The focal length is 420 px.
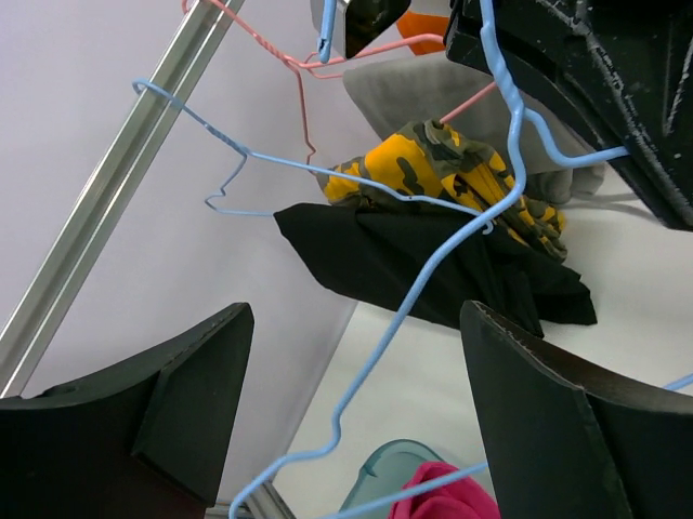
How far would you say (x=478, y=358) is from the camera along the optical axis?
12.8cm

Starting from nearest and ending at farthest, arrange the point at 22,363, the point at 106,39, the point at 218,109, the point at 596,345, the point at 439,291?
1. the point at 22,363
2. the point at 439,291
3. the point at 596,345
4. the point at 106,39
5. the point at 218,109

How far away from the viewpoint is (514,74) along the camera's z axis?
0.174m

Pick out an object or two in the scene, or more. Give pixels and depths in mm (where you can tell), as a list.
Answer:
- black trousers (412, 271)
- yellow camouflage garment (433, 167): 372 mm

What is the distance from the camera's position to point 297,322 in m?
0.784

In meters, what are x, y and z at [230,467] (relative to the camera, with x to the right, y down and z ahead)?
(-0.218, 0.372, 0.751)

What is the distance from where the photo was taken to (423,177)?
432 millimetres

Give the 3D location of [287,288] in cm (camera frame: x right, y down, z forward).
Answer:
(-11.6, 5.1, 76.4)

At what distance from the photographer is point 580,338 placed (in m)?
0.494

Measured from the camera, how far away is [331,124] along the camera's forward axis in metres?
0.771

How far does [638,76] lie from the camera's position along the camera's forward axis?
0.478 ft

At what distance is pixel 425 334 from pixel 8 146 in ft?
2.020

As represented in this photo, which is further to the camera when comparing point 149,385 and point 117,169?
point 117,169

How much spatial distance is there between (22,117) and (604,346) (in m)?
0.746

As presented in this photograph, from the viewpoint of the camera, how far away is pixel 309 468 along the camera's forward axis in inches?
28.39

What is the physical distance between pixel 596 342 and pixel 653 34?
16.33 inches

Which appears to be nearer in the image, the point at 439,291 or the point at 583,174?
the point at 439,291

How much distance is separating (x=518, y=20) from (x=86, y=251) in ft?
1.036
